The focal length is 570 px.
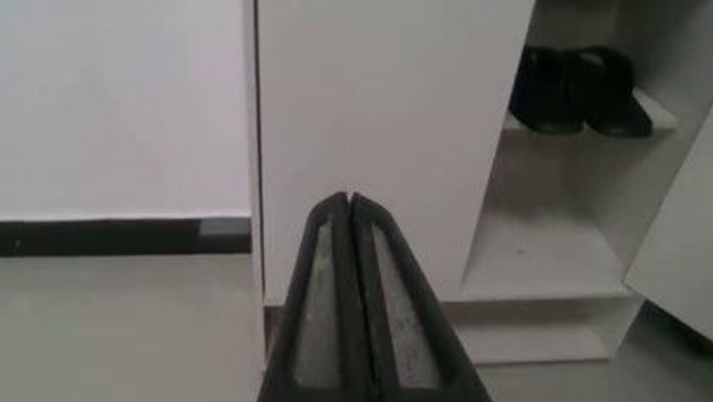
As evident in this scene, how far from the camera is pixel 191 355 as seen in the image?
745 mm

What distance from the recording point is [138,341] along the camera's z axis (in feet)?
2.476

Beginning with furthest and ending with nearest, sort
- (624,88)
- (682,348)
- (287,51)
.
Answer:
(682,348) > (624,88) > (287,51)

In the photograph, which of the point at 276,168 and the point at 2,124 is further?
the point at 2,124

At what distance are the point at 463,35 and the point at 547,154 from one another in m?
0.446

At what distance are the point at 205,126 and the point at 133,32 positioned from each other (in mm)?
151

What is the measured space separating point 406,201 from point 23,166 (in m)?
0.556

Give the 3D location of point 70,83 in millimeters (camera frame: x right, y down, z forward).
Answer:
(-370, -153, 725)

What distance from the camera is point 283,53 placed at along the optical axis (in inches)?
18.60

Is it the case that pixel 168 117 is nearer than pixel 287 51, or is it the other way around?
pixel 287 51

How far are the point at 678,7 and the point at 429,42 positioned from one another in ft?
1.128

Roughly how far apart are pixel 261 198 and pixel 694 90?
461 millimetres

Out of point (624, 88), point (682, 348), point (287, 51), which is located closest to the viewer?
point (287, 51)

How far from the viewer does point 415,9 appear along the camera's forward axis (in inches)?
18.64

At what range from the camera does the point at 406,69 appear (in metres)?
0.500

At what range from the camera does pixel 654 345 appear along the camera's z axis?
2.765 feet

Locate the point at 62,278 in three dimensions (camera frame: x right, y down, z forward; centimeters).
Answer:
(-44.5, 11.7, 82.7)

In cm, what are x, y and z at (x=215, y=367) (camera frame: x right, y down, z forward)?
(-18.6, 22.0, 73.4)

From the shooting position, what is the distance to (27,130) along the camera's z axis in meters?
0.749

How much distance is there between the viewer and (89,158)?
786 mm

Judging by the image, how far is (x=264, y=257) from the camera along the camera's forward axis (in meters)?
0.590

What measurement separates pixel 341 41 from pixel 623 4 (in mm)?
462
